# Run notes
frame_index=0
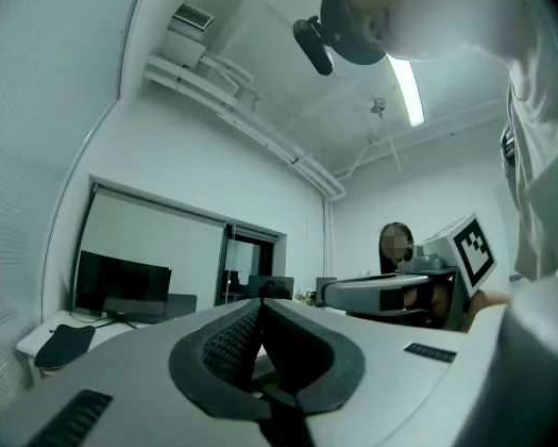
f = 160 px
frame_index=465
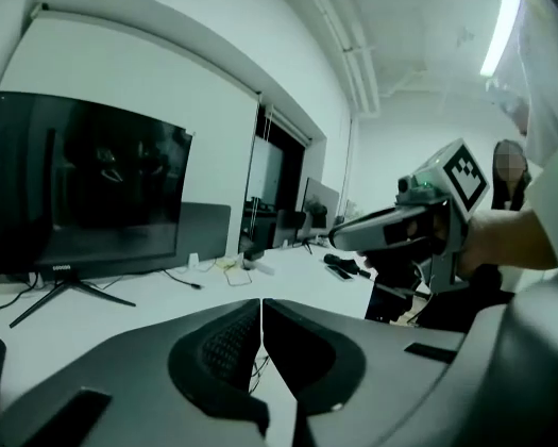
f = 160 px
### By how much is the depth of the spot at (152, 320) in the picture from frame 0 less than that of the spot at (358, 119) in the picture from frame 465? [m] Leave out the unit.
1.66

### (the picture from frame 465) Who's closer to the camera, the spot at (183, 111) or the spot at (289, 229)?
spot at (183, 111)

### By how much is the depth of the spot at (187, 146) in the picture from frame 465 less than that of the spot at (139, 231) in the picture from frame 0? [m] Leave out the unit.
0.77

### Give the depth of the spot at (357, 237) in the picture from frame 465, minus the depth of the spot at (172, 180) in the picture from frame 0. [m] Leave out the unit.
-1.15

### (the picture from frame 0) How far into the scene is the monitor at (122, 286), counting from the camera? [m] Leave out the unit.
0.77

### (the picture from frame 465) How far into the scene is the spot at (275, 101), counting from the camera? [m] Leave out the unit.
1.04

